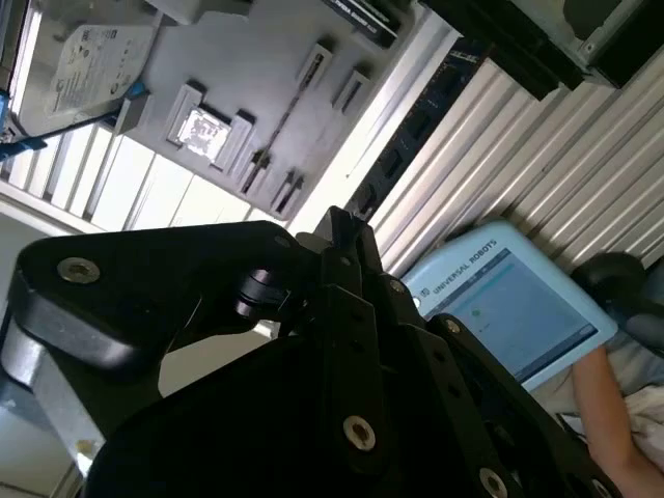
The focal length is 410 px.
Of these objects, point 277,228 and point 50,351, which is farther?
point 277,228

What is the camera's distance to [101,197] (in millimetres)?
405

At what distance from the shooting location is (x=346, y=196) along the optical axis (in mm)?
403

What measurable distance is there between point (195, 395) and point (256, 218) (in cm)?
35.7

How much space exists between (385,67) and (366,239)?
25.0 centimetres

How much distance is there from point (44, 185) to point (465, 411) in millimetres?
455

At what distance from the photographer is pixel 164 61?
33.8cm

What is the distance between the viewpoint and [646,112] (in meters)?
0.364

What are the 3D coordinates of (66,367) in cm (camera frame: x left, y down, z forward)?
(4.3, 1.9, 6.5)

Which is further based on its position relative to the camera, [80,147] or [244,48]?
[80,147]

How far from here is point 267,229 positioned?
0.114 m

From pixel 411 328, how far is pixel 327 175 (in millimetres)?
309

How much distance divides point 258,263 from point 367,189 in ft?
0.226

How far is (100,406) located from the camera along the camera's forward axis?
0.207 feet

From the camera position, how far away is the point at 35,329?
0.218ft

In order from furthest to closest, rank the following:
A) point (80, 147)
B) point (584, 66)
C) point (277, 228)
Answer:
point (80, 147), point (584, 66), point (277, 228)

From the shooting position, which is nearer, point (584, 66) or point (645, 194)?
point (584, 66)

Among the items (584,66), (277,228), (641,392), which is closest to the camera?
(277,228)

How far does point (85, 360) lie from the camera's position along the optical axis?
6.7cm

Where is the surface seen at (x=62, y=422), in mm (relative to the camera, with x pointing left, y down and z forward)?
(43, 28, 66)

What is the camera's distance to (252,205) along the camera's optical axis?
0.400m

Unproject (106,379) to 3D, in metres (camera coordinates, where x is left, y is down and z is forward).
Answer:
(0.037, 0.022, 0.067)

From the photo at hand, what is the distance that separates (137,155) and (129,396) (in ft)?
1.203
